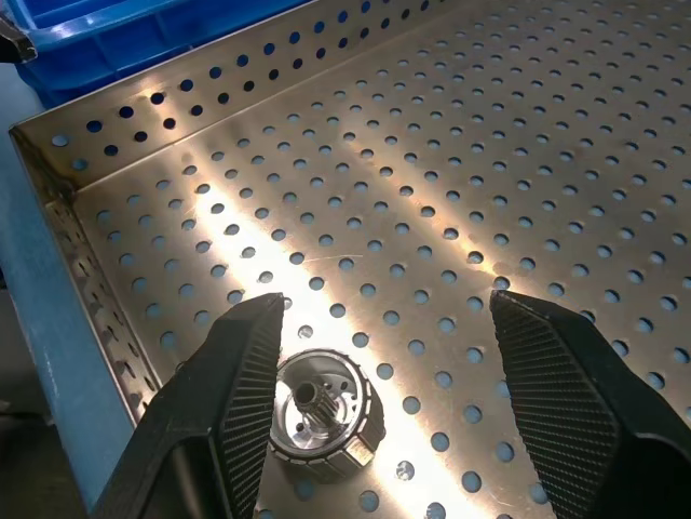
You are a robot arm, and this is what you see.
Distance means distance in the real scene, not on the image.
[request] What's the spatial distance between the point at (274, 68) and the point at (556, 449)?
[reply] About 0.235 m apart.
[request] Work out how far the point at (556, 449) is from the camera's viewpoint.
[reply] 0.073 m from the camera.
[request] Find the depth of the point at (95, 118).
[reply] Approximately 0.209 m.
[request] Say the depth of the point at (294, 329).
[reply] It's about 0.192 m away.
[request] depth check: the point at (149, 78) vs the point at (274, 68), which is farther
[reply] The point at (274, 68) is further away.
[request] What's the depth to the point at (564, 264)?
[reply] The depth is 0.201 m.
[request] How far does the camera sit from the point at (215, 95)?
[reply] Around 0.235 m.
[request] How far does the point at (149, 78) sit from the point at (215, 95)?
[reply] That's roughly 0.036 m.
